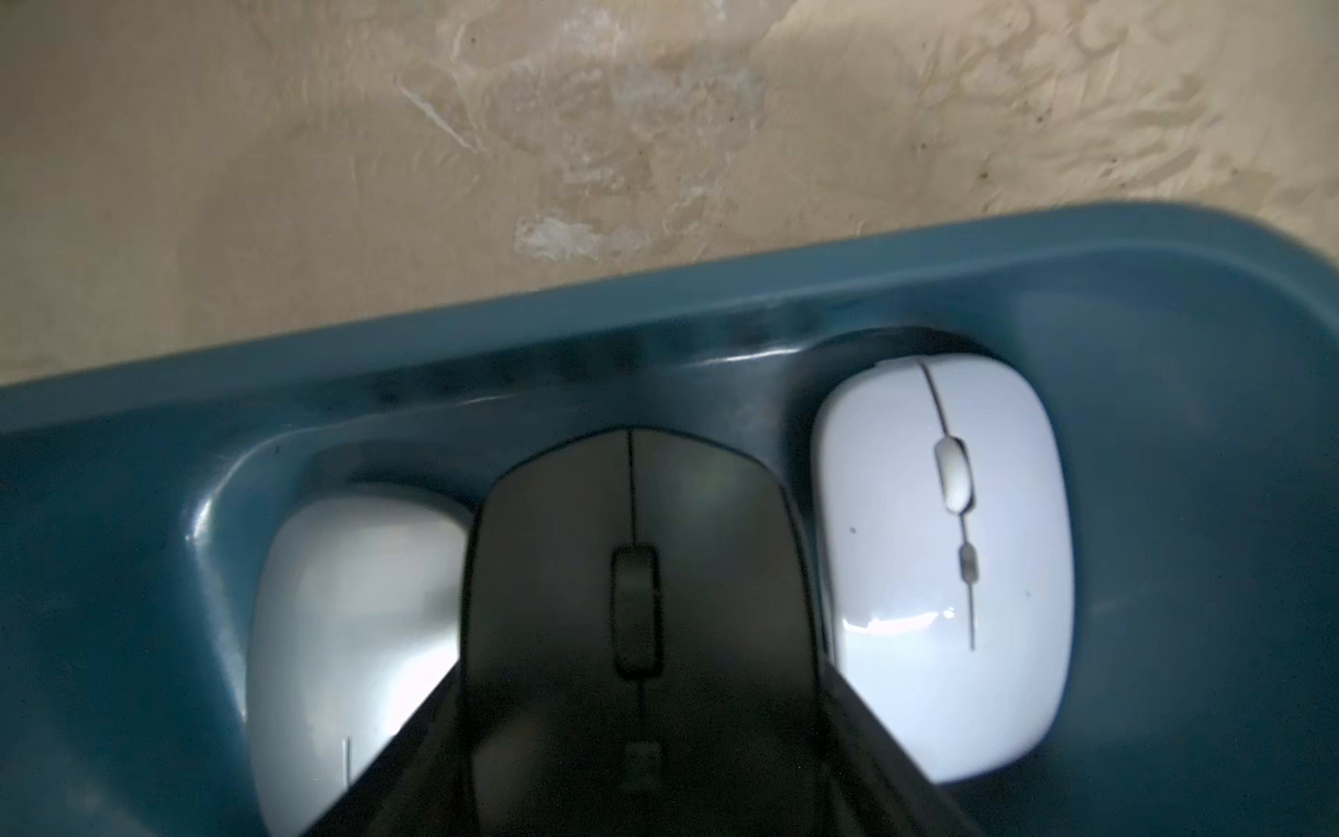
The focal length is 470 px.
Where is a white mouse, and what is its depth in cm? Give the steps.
Pixel: (936, 460)
Endpoints: (825, 580), (1071, 556)
Span in the image = sqrt((1071 - 825)^2 + (580 - 556)^2) = 247 px
Actual span ≈ 5.4 cm
Depth = focal length * actual span / span in the image = 470 * 5.4 / 247 = 10.3 cm
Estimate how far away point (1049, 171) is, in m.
0.109
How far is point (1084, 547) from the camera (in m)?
0.106
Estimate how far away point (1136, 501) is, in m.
0.094
